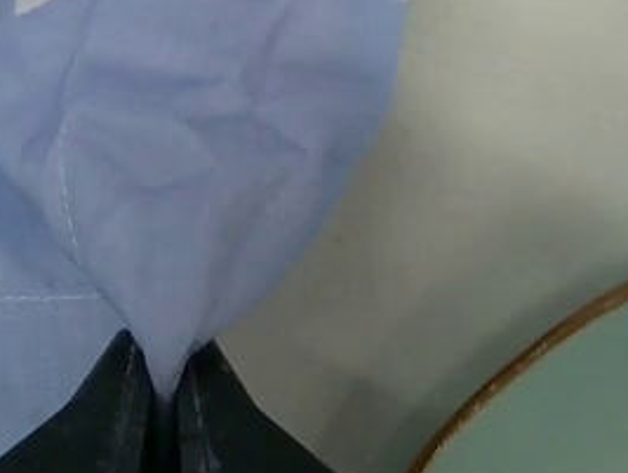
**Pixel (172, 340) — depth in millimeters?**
133 mm

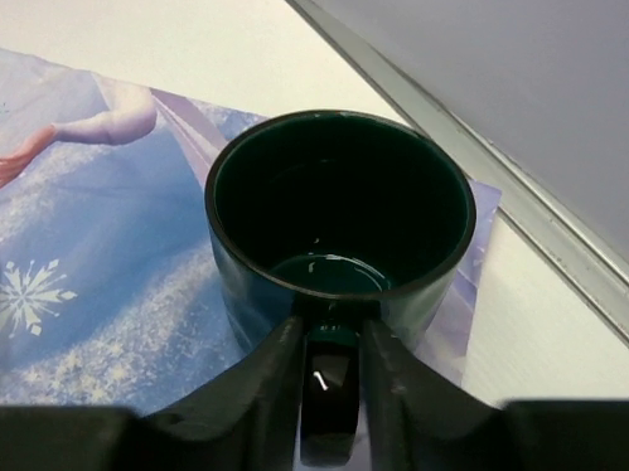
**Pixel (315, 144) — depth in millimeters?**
195 mm

